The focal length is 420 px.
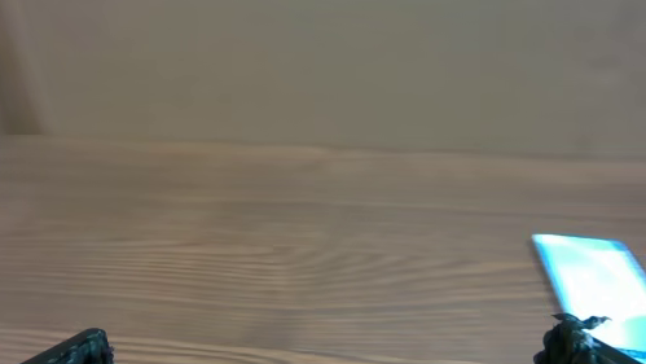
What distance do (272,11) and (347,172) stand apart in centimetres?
22.8

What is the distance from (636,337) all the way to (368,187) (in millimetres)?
287

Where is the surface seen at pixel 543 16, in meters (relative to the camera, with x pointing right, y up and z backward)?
(0.269, 0.202, -0.525)

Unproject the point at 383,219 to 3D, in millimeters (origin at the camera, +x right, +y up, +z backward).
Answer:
(63, -39, -439)

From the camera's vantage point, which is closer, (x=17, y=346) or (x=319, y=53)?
(x=17, y=346)

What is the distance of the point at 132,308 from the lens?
0.325 m

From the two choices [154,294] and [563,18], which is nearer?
[154,294]

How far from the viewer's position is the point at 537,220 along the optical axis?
0.436 m

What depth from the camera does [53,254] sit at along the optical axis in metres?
0.386

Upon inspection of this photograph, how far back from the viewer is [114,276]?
0.358m

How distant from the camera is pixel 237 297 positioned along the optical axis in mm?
337

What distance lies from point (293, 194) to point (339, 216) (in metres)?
0.071

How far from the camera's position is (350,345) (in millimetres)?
295

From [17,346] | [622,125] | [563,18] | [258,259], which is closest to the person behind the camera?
[17,346]

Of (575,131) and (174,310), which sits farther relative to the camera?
(575,131)

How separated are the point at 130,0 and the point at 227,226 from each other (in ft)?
1.133

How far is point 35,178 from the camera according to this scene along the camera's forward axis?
524 mm

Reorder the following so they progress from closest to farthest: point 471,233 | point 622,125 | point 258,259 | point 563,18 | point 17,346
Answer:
point 17,346 → point 258,259 → point 471,233 → point 563,18 → point 622,125

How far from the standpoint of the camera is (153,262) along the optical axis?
0.376 meters

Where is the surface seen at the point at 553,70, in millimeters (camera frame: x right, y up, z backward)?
(298, 144, -553)

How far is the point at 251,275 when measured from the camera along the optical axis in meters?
0.360

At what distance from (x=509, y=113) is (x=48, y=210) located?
0.586 metres

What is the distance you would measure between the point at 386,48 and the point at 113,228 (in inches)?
15.48
